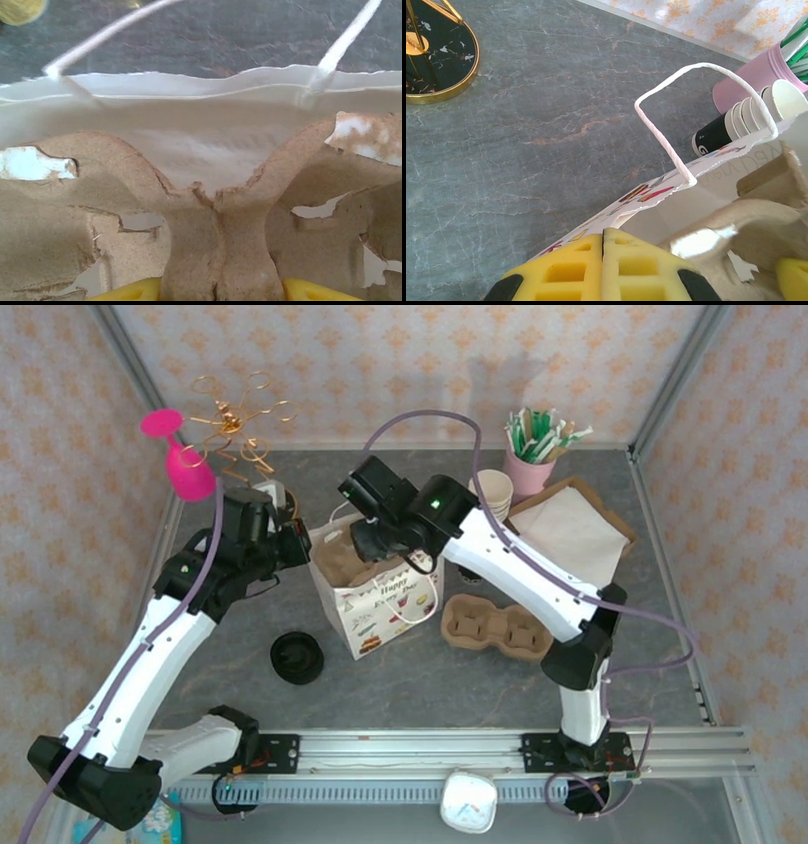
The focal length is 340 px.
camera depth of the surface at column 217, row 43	386 mm.
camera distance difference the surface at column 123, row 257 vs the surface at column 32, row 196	20 mm.
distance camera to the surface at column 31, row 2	410 mm.
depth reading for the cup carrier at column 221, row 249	77 mm.
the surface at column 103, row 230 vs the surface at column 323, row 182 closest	The surface at column 323, row 182.
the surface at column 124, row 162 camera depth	84 mm.
